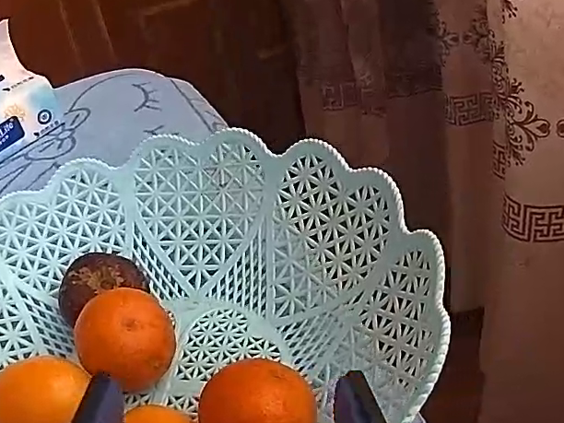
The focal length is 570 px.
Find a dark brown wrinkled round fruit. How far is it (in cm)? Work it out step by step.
Position in the image: (93, 275)
Edge pixels: (58, 300), (134, 264)
Apparent span = √((134 − 58)² + (300 − 264)²) = 84 px
Physical span ≈ 3.7 cm
Distance = focal length × physical span / apparent span = 570 × 3.7 / 84 = 25.1 cm
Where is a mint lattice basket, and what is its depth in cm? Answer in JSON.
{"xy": [293, 258], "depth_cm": 24.1}
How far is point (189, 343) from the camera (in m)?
0.23
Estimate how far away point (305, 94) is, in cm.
106.5
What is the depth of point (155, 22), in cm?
121.5
